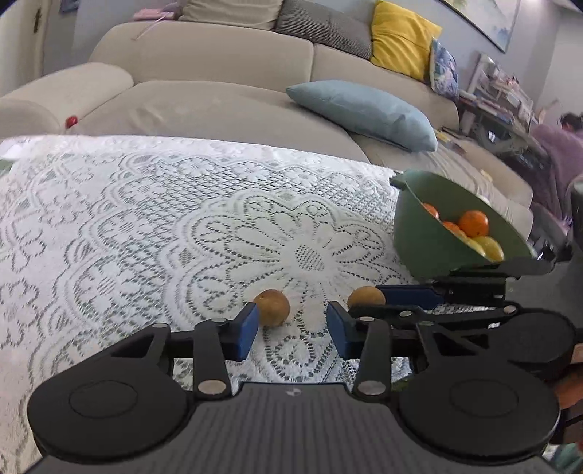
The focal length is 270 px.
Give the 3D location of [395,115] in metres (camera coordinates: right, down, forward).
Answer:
(0.281, -0.352, 0.648)

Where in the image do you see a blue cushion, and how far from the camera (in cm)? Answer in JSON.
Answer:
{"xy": [364, 113], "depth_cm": 66.0}

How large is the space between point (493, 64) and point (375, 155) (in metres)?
1.636

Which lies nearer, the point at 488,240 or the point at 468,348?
the point at 468,348

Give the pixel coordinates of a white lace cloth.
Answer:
(146, 226)

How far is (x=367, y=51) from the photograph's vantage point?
1052 mm

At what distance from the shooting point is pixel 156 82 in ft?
2.428

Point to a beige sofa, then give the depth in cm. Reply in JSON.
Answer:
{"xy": [219, 102], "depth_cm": 58.6}

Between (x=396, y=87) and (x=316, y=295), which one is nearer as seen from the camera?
(x=316, y=295)

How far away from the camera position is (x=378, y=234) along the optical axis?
0.325 metres

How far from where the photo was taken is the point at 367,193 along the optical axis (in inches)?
16.13

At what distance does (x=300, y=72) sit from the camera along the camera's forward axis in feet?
3.303

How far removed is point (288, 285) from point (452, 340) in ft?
0.523

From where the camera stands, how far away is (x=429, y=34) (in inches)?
40.01

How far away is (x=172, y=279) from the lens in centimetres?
19.8

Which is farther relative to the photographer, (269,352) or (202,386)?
(269,352)

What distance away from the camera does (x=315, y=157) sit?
18.51 inches

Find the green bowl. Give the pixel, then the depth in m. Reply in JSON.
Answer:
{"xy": [408, 219], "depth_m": 0.250}

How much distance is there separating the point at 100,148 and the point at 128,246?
0.824 ft

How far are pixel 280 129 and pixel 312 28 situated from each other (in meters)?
0.839

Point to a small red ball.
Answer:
[71,120]

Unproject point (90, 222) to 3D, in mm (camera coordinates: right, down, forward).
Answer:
(-201, -21, 213)
